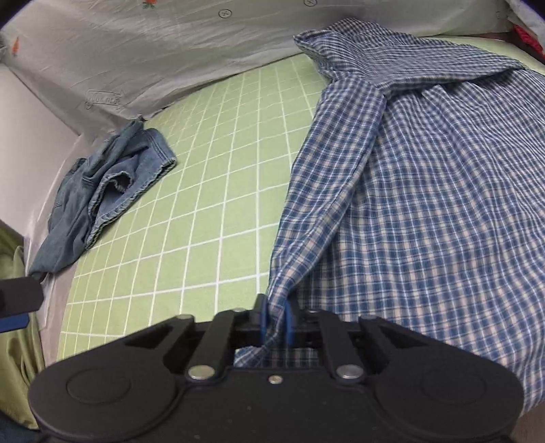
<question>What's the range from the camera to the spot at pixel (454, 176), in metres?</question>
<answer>0.175</answer>
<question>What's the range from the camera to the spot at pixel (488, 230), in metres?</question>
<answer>0.133</answer>
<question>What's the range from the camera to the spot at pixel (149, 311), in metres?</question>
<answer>0.209</answer>
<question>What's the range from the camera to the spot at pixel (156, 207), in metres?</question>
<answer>0.299</answer>
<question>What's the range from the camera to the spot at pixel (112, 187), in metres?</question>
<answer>0.345</answer>
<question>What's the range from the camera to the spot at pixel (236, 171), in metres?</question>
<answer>0.279</answer>
